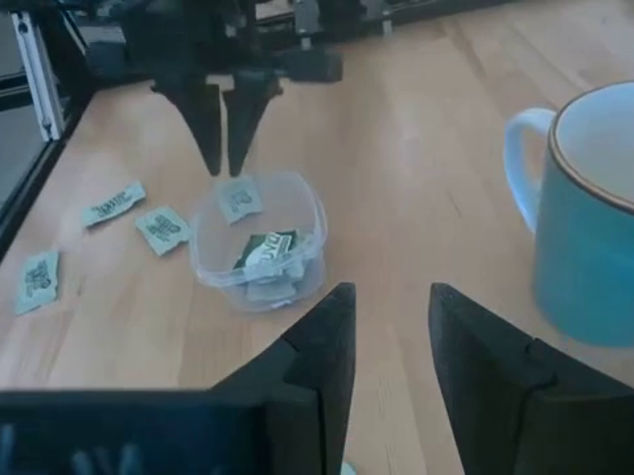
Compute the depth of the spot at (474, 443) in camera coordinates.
~75 millimetres.
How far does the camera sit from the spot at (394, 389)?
~242 millimetres.
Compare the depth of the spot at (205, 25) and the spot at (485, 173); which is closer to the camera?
The spot at (205, 25).
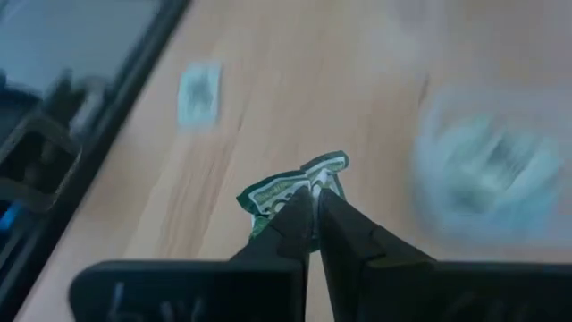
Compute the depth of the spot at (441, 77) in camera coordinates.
~234 millimetres.
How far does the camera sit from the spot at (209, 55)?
~253 millimetres.
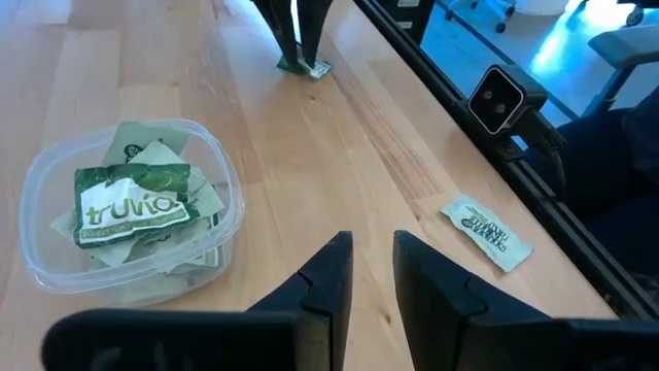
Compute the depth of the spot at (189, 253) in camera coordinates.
~143 millimetres.
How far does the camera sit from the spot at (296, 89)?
~309 millimetres.
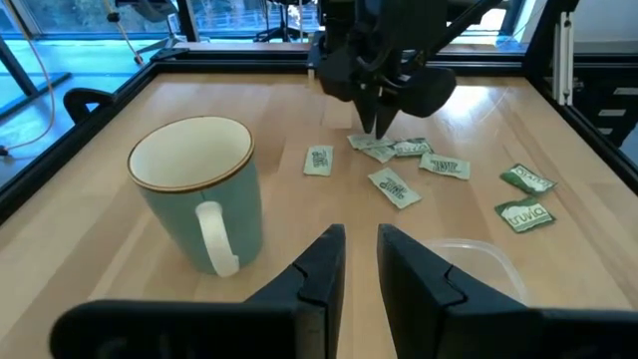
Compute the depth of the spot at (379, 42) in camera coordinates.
~339 millimetres.
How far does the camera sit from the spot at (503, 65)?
~612 millimetres.
